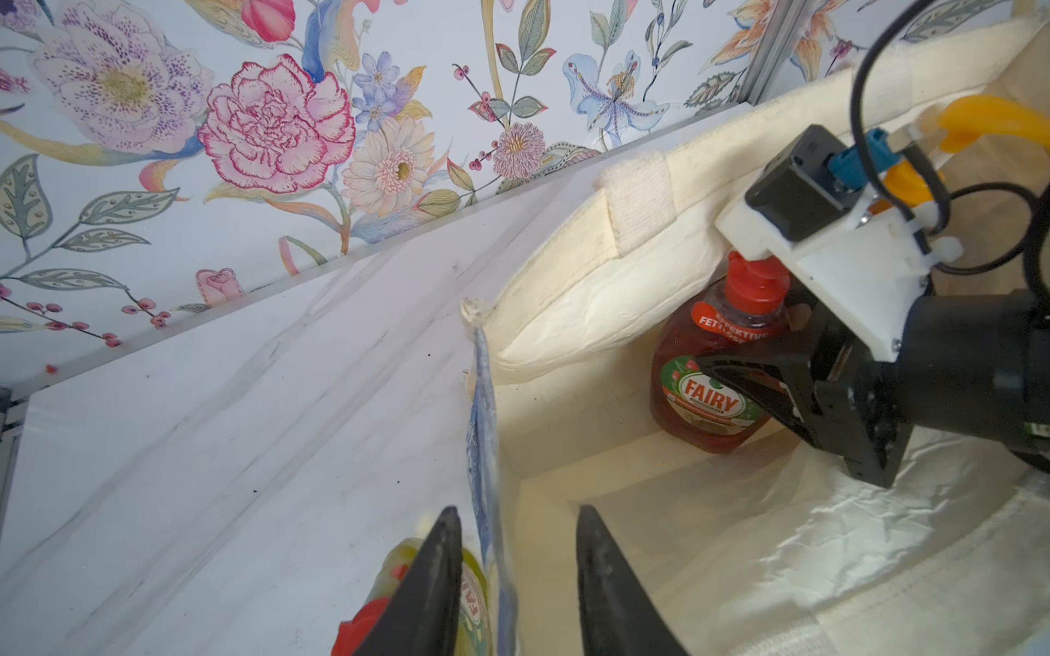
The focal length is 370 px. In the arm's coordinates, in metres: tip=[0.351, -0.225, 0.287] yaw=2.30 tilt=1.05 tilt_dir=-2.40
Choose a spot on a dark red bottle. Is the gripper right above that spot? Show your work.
Dark red bottle: at (681, 409)
Going straight down, the gripper lands at: (530, 563)
Offset right in the picture ~ 0.120 m
Offset up in the picture ~ 0.091 m
Picture right, in the arm's axes = (cos(yaw), sin(yaw)) = (cos(2.30), sin(2.30)) = (-0.666, 0.746)
Picture up, in the arm's axes = (-sin(yaw), cos(yaw)) = (-0.746, -0.666)
Move = offset right * picture right + offset up * picture up = 0.120 * (-0.666, 0.746) + 0.091 * (-0.746, -0.666) = (-0.148, 0.029) m
New position = tip + move = (0.351, -0.225) + (-0.148, 0.029) = (0.203, -0.196) m
Distance to move = sqrt((-0.148)**2 + 0.029**2) = 0.151 m
Lined up (within 0.02 m)? 0.151 >= 0.02, so no
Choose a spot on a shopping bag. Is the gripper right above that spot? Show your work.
Shopping bag: at (569, 307)
Going straight down, the gripper lands at: (530, 563)
Offset right in the picture ~ 0.027 m
Offset up in the picture ~ 0.108 m
Picture right, in the arm's axes = (cos(yaw), sin(yaw)) = (cos(2.30), sin(2.30)) = (-0.666, 0.746)
Picture up, in the arm's axes = (-sin(yaw), cos(yaw)) = (-0.746, -0.666)
Move = offset right * picture right + offset up * picture up = 0.027 * (-0.666, 0.746) + 0.108 * (-0.746, -0.666) = (-0.099, -0.052) m
New position = tip + move = (0.351, -0.225) + (-0.099, -0.052) = (0.252, -0.277) m
Distance to move = sqrt((-0.099)**2 + (-0.052)**2) = 0.112 m
Lined up (within 0.02 m)? 0.112 >= 0.02, so no
